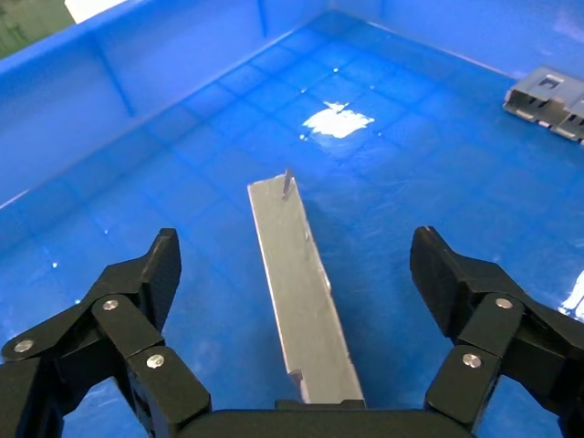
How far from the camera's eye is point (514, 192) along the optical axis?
234 mm

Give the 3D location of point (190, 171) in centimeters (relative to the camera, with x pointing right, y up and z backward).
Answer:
(-6.9, 3.2, -26.4)

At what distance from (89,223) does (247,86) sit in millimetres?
155

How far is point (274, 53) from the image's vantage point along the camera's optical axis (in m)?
0.328

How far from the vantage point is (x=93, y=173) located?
0.889 feet

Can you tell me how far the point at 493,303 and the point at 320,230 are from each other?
4.95 inches

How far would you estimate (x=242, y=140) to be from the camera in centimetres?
27.6

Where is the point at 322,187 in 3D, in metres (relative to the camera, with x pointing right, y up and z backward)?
(0.019, 0.019, -0.248)

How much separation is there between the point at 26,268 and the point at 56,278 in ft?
0.077

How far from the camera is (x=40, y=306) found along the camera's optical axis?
0.217 meters

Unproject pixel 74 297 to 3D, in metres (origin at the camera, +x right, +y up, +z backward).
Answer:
(-0.124, -0.045, -0.218)

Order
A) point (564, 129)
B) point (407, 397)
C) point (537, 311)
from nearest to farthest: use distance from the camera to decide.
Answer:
point (537, 311)
point (407, 397)
point (564, 129)

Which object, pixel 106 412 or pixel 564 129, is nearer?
pixel 106 412

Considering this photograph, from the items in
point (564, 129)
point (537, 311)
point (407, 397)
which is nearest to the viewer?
point (537, 311)

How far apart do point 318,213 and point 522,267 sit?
0.110 meters

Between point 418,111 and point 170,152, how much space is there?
0.571ft

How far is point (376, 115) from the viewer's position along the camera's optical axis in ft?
0.913

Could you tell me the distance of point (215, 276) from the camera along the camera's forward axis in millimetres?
219

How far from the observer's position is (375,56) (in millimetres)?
315

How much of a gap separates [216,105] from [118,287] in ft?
0.697

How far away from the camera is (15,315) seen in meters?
0.215

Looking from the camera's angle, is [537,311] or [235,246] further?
[235,246]

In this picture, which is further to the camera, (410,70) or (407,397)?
(410,70)
